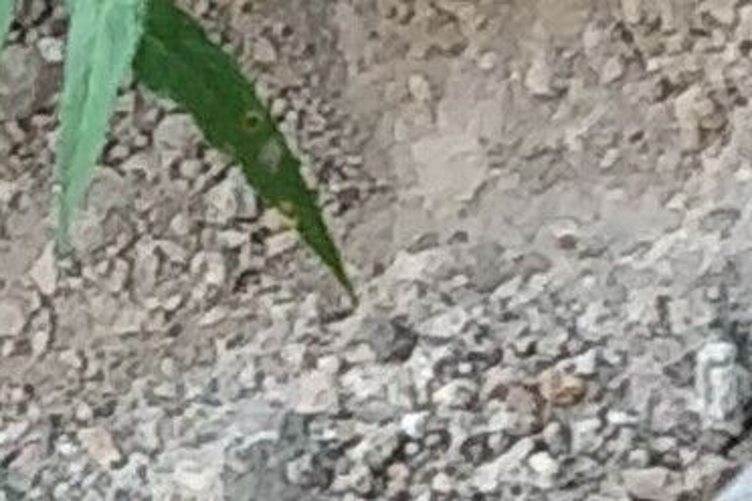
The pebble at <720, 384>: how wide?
Probably around 0.9 cm.

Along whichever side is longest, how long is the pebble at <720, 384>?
My estimate is 1.4 cm.

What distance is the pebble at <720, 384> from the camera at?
Roughly 65.4 cm from the viewpoint.

